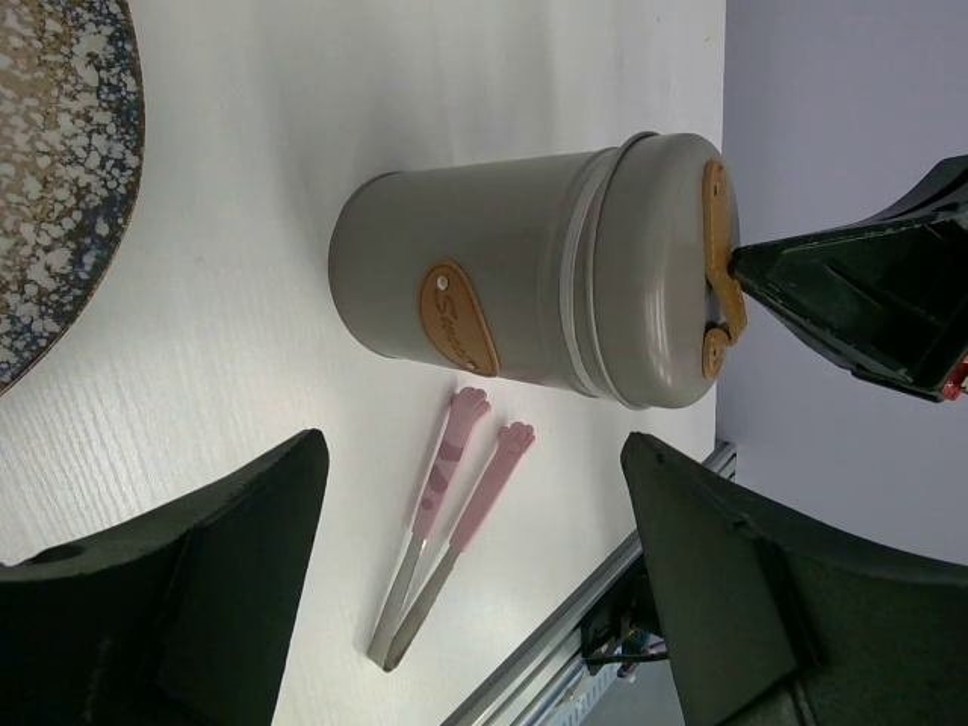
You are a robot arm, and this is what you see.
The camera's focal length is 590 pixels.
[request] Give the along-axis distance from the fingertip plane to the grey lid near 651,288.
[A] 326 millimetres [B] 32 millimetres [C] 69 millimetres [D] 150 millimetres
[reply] [C] 69 millimetres
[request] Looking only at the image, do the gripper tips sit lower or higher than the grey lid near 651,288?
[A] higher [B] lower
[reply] [B] lower
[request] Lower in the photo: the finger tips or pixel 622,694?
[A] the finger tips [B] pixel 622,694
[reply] [B] pixel 622,694
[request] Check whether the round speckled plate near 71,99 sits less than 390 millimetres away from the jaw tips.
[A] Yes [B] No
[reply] [A] Yes
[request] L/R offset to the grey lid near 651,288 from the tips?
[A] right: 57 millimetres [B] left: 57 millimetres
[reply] [A] right: 57 millimetres
